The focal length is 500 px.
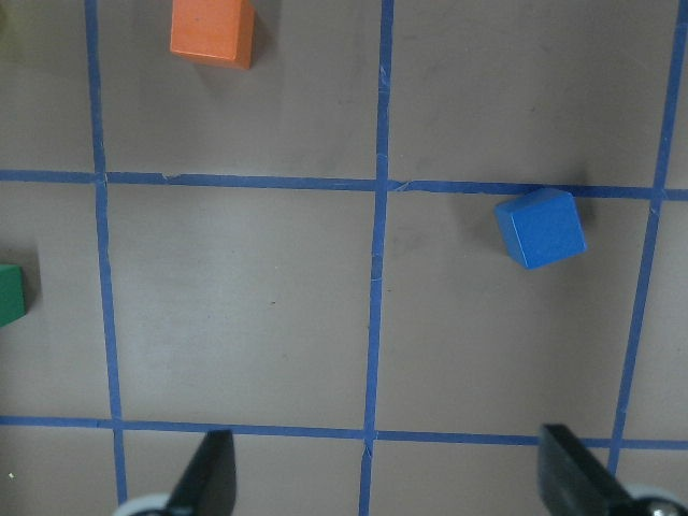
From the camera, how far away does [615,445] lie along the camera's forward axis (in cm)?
47.8

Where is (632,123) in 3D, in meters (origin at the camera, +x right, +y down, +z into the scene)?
(0.239, -0.113, 0.416)

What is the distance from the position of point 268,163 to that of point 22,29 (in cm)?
23.1

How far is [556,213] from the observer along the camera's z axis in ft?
1.255

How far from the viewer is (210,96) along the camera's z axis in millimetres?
420

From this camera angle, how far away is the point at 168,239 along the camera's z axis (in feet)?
1.463

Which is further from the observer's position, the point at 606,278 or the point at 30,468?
the point at 30,468

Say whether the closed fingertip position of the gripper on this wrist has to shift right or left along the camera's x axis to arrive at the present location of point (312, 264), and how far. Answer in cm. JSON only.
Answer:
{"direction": "left", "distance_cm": 4.2}

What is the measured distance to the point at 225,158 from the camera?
43.0 centimetres

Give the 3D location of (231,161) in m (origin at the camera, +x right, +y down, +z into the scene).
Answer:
(-0.099, -0.083, 0.431)

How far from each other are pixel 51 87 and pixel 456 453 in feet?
1.612

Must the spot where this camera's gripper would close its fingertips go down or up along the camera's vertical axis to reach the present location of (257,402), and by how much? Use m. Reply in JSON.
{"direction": "down", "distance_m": 0.080}

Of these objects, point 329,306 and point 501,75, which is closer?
point 501,75

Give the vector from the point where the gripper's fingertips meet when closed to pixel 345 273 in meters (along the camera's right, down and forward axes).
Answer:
(-0.012, -0.044, 0.289)

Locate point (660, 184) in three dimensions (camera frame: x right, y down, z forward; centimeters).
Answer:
(26.8, -6.3, 42.6)

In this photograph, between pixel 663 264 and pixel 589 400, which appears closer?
pixel 663 264

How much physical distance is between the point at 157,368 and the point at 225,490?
14.56 inches

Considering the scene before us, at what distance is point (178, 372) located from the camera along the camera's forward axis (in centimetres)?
47.3

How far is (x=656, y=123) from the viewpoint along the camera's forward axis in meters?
0.415

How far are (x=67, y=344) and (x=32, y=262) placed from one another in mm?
82

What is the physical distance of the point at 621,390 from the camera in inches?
18.35

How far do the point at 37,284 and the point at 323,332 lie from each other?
0.266m

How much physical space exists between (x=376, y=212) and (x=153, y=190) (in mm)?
196

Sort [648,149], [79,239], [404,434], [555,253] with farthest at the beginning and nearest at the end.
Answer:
[404,434], [79,239], [648,149], [555,253]

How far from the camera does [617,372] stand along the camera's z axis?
0.462 metres

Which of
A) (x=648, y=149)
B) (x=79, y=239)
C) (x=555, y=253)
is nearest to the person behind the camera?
(x=555, y=253)

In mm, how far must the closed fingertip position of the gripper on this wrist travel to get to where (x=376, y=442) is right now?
345
